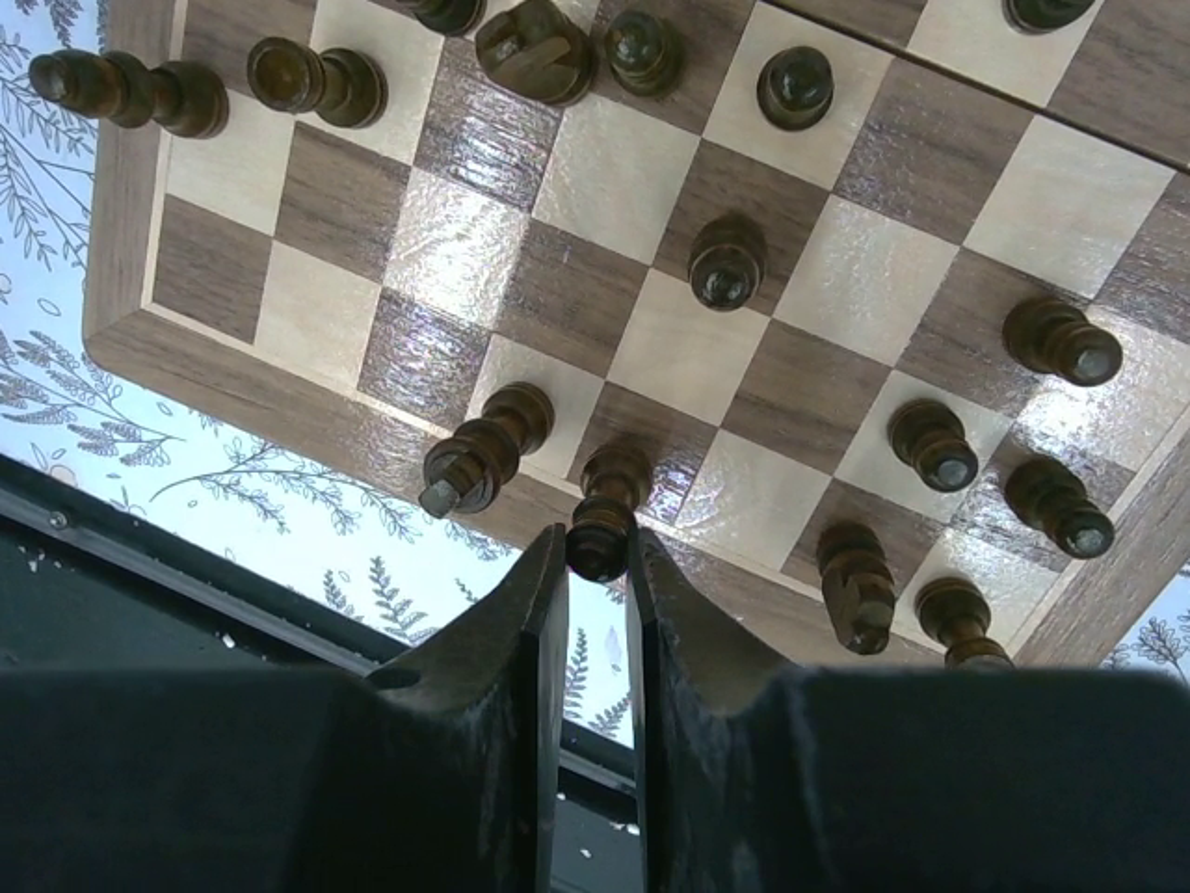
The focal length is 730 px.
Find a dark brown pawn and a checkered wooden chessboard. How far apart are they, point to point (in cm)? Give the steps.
Dark brown pawn: at (1051, 339), depth ≈ 14.3 cm
Checkered wooden chessboard: at (341, 287), depth ≈ 18.6 cm
Offset across the image ≈ 15.7 cm
Depth offset = 18.6 − 14.3 = 4.3 cm
Straight-line distance = √(offset across the image² + depth offset²) = √(15.7² + 4.3²) = 16.3 cm
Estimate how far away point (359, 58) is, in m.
0.160
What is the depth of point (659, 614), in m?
0.096
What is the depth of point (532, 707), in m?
0.076
